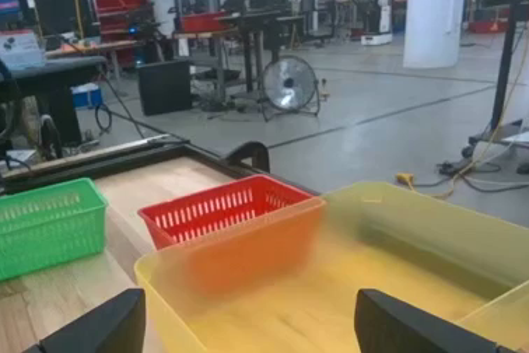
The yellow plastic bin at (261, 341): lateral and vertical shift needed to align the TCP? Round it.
right by 3 cm / down by 15 cm
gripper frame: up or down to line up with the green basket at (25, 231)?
down
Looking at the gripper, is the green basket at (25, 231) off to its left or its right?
left
